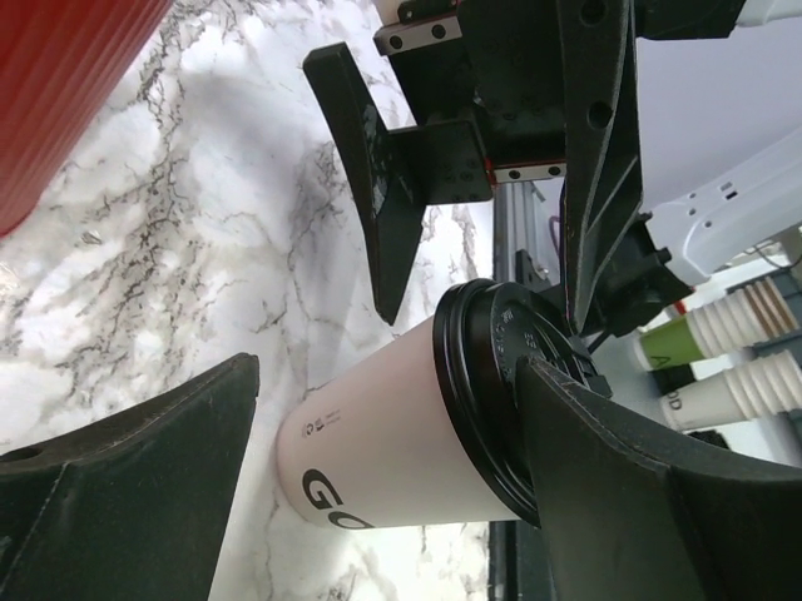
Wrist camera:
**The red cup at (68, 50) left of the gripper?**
Yes

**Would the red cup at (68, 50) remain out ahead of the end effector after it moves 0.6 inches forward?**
Yes

